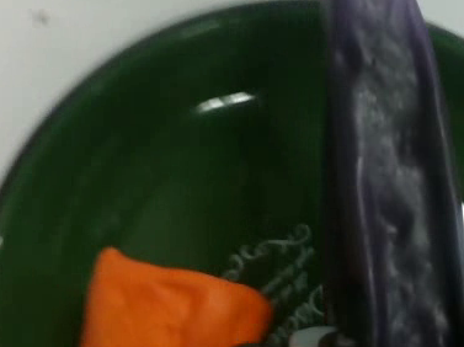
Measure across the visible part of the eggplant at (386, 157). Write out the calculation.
Real span ≈ 2.9 cm
Edges: (327, 160), (451, 154)
Apparent span = √((451 - 327)² + (160 - 154)²) = 124 px
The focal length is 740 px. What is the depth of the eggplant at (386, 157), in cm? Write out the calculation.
Distance = focal length · real span / apparent span = 740 · 2.9 / 124 = 17.3 cm
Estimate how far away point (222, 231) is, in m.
0.281
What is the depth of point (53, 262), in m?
0.262
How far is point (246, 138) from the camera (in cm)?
28.9
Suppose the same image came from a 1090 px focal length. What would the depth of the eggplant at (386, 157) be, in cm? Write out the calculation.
Distance = focal length · real span / apparent span = 1090 · 2.9 / 124 = 25.5 cm
